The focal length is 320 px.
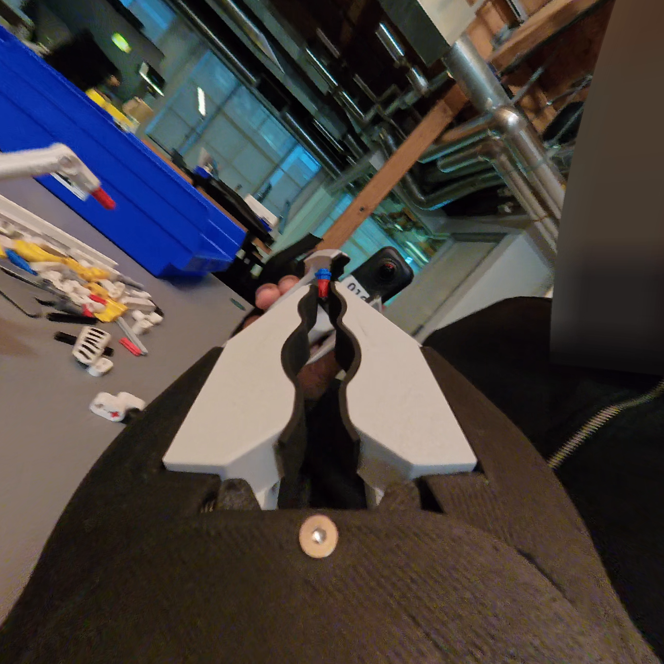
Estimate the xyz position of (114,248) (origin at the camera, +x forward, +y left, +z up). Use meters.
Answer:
(0.348, 0.241, 0.094)

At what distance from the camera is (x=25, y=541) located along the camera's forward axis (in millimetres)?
103

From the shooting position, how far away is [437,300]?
3.568 metres

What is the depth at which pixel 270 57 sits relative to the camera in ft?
13.785

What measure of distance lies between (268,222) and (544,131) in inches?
98.00

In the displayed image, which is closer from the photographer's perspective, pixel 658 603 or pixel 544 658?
pixel 544 658

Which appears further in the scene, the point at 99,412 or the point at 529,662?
the point at 99,412

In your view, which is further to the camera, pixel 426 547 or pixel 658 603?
pixel 658 603

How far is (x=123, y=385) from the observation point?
7.45 inches

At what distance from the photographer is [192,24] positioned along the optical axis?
4678mm

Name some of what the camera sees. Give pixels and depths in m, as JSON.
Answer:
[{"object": "grey table", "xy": [21, 431], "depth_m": 0.127}, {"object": "blue bin", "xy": [105, 163], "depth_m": 0.332}, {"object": "white connector", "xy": [113, 406], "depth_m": 0.161}]

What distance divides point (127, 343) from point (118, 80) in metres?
5.509

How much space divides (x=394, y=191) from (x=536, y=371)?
4.408 metres

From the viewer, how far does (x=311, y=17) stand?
3.644 metres

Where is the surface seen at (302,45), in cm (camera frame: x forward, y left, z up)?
(371.9, 35.9, 346.6)

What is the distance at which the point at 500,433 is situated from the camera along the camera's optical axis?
0.239 feet

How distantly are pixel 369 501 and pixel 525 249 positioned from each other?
11.410 feet

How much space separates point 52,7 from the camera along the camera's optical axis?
12.356ft
